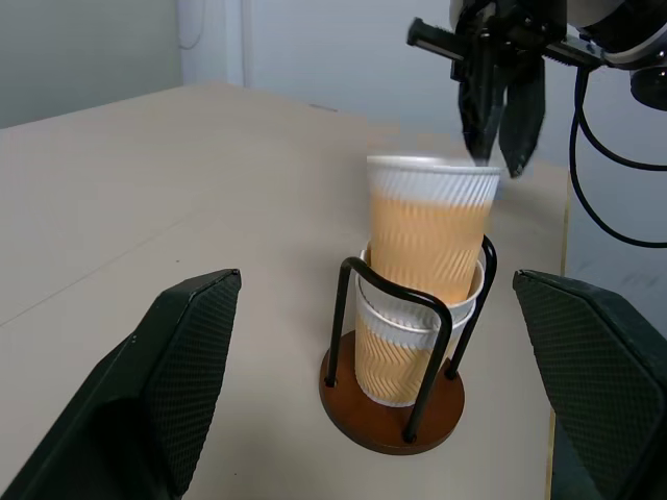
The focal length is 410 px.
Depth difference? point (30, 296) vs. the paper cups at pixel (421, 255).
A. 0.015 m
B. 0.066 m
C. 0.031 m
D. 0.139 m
D.
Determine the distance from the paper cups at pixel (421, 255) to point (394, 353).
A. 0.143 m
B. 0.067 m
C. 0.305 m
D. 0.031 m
B.
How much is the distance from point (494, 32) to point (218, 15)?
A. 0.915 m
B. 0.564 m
A.
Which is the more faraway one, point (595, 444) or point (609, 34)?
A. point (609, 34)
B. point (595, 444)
A.
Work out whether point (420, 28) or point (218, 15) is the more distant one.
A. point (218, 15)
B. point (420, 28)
A.
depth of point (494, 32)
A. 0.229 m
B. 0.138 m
A.
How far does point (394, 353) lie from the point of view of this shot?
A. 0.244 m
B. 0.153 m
A.
